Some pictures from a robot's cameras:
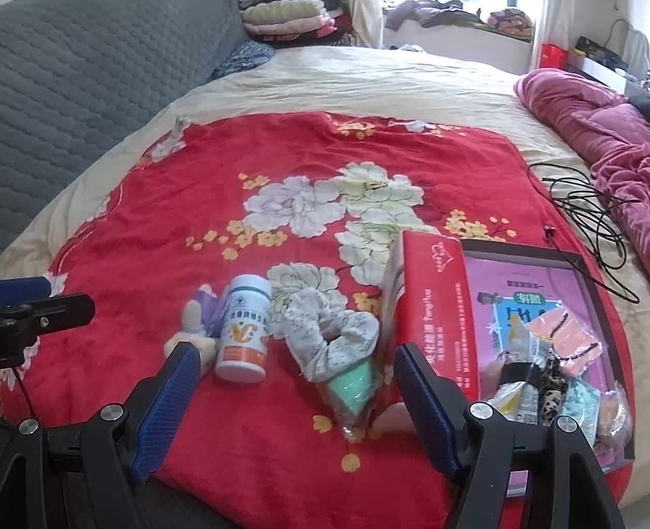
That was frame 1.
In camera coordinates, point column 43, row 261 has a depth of 41.3 centimetres.
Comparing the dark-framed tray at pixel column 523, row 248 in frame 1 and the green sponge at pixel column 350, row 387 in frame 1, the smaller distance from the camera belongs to the green sponge.
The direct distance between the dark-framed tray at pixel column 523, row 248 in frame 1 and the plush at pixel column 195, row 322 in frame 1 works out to 41.6 centimetres.
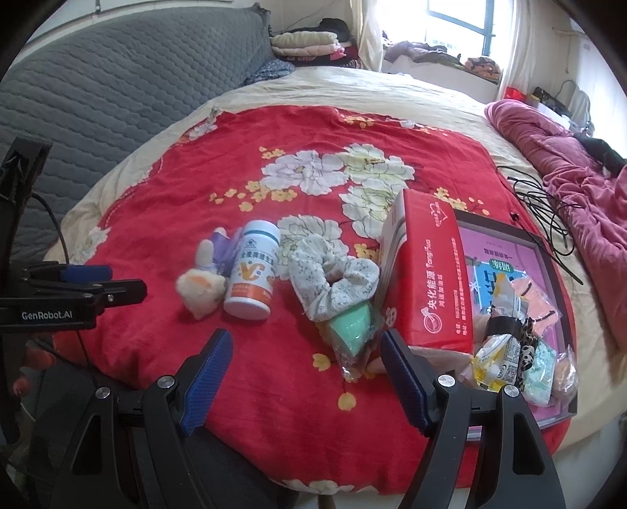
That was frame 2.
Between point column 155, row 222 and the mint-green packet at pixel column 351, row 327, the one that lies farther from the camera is point column 155, row 222.
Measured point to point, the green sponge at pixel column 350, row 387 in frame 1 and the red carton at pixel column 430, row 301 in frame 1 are 9.8 centimetres apart.
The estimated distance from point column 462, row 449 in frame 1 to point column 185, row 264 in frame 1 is 40.9 centimetres.
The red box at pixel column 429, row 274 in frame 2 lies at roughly 18.2 centimetres from the camera.
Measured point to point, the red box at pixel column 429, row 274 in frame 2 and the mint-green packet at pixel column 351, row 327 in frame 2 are 8.1 centimetres apart.
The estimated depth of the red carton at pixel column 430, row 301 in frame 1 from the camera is 26.1 centimetres.
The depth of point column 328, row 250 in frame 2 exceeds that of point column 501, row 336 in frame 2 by 10.9 centimetres.
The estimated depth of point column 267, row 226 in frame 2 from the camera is 28.0 centimetres.
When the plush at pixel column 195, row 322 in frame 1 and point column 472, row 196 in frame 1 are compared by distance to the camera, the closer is the plush at pixel column 195, row 322 in frame 1.
